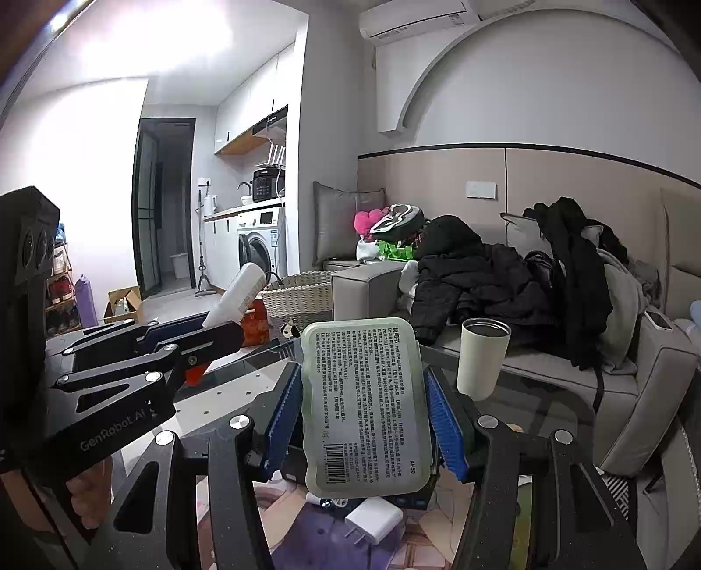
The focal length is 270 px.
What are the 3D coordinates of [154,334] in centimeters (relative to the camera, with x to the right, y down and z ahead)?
(-12.4, 1.8, 12.4)

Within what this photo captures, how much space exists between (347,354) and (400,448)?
4.5 cm

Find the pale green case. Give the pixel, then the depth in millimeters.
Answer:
(363, 403), 102 millimeters

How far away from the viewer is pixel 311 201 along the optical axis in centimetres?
151.6

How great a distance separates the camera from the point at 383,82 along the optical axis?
1.387 metres

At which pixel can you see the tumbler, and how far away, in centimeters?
[482,357], 38.7 centimeters

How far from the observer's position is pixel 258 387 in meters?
0.469

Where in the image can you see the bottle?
(237,295)

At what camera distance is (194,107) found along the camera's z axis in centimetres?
207.3

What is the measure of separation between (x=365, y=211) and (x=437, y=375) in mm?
1580

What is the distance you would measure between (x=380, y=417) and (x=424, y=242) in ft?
3.908

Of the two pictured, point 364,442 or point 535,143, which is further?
point 535,143

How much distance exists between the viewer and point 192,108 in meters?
2.060

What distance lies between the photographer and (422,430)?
0.098 meters

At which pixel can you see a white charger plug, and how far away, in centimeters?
[374, 519], 20.0 centimeters

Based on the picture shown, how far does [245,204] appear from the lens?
1.923m

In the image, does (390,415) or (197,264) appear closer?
(390,415)

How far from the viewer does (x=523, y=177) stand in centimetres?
110.9

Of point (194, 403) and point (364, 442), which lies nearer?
point (364, 442)

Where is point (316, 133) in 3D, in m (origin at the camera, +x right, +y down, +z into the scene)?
(-0.288, -1.055, 1.407)

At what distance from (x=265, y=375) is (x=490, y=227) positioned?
1.304 m
